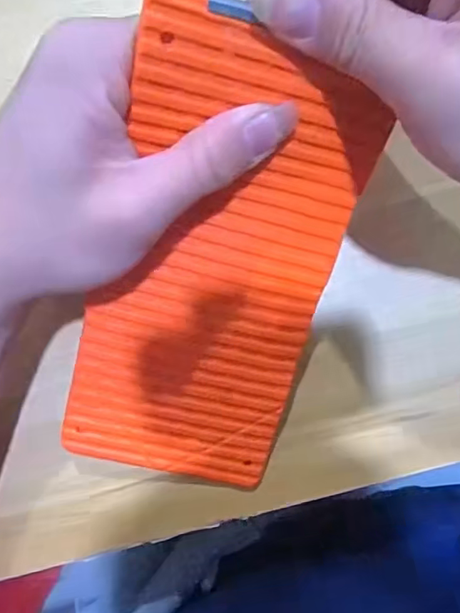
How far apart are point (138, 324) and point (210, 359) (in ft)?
0.119

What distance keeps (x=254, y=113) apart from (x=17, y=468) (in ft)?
0.664

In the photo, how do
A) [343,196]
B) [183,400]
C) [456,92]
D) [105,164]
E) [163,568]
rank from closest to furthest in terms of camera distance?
[456,92], [105,164], [343,196], [183,400], [163,568]

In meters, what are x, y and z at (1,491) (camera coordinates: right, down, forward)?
(-0.116, 0.094, 0.250)

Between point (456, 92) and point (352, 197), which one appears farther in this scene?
point (352, 197)

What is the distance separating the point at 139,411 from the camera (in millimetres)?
231

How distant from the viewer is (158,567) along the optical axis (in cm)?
32.0

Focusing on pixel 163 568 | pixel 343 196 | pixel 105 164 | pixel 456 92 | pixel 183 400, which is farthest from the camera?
pixel 163 568

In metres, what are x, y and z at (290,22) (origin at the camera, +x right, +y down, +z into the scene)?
(0.018, -0.085, 0.155)

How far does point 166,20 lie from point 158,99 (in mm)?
23

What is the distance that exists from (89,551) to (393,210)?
0.226m

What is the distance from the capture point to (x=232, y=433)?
9.32 inches

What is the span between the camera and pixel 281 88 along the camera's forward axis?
0.174 m

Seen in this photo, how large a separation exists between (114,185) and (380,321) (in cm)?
14.9

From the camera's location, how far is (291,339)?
0.748 feet

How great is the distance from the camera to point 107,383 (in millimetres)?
226

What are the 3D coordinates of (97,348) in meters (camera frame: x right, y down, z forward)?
(-0.059, 0.019, 0.221)

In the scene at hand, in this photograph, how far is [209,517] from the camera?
9.86 inches

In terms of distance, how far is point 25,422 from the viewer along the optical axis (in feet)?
0.818

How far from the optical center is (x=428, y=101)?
0.144m

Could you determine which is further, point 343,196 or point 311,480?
point 311,480

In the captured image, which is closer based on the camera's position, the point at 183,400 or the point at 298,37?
the point at 298,37

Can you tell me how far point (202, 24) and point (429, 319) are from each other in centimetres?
16.9
